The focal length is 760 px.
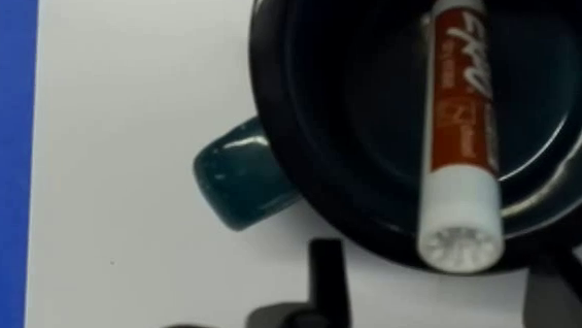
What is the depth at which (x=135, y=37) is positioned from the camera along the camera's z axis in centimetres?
28.6

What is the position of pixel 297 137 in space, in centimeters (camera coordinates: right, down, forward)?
(0.2, -0.6, 18.7)

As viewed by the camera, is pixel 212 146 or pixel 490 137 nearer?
pixel 490 137

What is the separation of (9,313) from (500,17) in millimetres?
217

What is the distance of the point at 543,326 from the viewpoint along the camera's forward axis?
0.508ft

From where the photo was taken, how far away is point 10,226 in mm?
299

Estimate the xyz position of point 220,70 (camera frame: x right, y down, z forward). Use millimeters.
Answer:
(-26, -34, 280)

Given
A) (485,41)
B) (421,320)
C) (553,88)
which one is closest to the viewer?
(485,41)

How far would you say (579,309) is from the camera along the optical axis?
135 millimetres

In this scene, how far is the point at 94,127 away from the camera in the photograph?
0.953ft

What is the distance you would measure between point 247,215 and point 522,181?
8.1cm

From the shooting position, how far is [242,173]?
214mm

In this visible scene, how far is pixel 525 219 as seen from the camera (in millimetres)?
181

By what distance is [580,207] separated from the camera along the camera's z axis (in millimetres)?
171

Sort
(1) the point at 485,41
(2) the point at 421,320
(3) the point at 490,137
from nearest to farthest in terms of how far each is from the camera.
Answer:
(3) the point at 490,137
(1) the point at 485,41
(2) the point at 421,320

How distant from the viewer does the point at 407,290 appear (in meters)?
0.270

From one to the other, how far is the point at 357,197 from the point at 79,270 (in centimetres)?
15.2

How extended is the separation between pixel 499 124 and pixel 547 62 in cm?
2.4

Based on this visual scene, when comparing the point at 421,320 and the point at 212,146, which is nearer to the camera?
the point at 212,146

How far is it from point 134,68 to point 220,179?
0.295ft

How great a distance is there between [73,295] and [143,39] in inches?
4.06

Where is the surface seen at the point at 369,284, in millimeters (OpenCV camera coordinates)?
(28, 44, 273)
